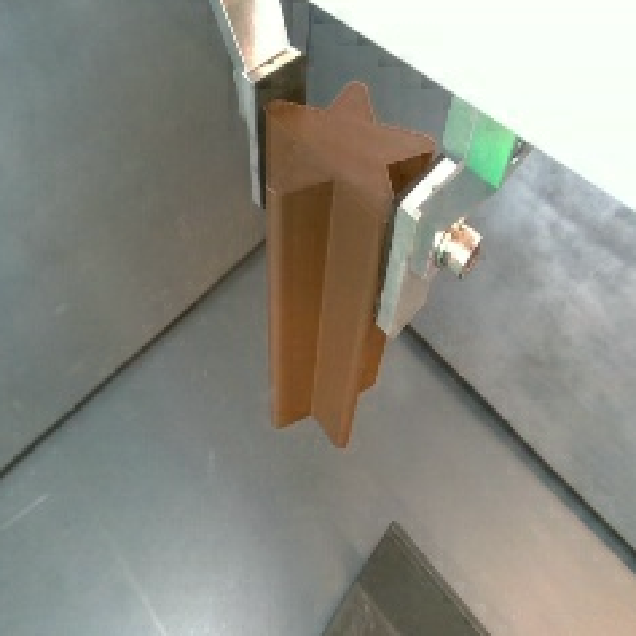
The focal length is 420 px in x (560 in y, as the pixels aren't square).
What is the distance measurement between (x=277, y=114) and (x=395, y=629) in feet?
0.794

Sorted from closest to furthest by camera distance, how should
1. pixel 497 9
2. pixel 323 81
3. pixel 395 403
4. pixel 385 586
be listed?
pixel 497 9, pixel 385 586, pixel 395 403, pixel 323 81

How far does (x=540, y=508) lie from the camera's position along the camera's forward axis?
314mm

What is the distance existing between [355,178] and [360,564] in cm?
22.7

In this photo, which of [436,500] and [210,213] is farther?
[210,213]

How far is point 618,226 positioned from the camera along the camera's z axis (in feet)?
0.997

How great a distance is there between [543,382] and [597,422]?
0.040m

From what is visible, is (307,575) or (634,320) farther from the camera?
(634,320)

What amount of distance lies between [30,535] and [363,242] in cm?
28.1

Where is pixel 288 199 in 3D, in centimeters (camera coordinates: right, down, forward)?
(-0.8, -2.5, 11.7)

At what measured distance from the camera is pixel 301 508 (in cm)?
29.6

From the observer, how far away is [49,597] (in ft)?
0.837

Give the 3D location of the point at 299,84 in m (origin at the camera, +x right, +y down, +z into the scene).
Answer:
(-0.006, -0.060, 0.143)

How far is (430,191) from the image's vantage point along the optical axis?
0.104 meters

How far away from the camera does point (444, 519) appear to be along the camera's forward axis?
303mm

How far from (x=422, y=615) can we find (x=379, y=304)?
190 mm

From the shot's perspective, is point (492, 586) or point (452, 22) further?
point (492, 586)

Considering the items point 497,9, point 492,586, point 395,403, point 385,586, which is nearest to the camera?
point 497,9

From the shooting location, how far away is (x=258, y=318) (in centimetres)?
36.1

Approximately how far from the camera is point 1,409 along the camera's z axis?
274mm

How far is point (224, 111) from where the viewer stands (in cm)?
35.6

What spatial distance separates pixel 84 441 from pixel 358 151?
27.2cm

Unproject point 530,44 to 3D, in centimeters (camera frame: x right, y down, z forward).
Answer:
(3.3, -3.2, 6.7)
